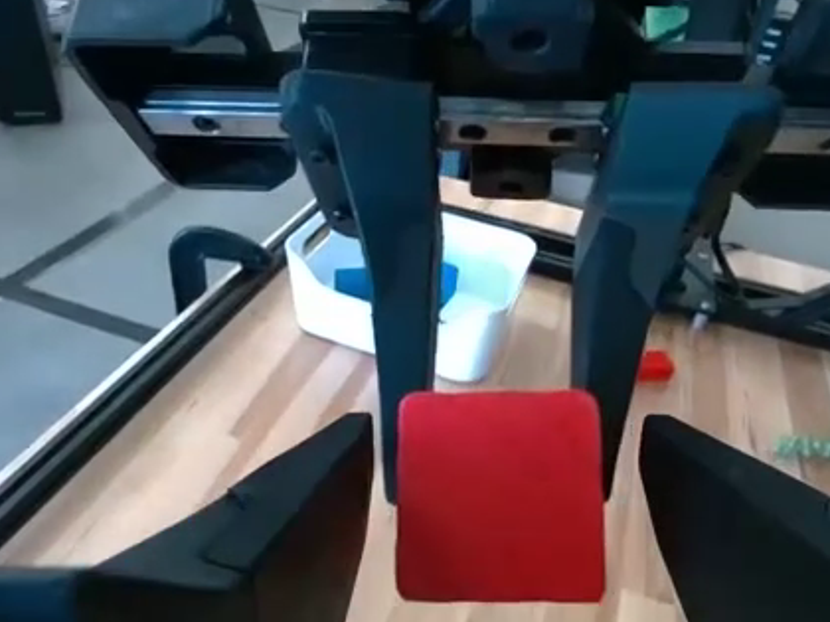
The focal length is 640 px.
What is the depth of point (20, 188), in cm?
247.5
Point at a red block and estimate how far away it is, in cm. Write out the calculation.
Location: (498, 538)
Endpoints: (499, 393), (499, 601)
Apparent span = 601 - 393 = 208 px
True span: about 2.9 cm
Distance from the camera = focal length * true span / apparent span = 640 * 2.9 / 208 = 8.9 cm
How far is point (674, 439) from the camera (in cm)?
9.5
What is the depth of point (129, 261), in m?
2.19
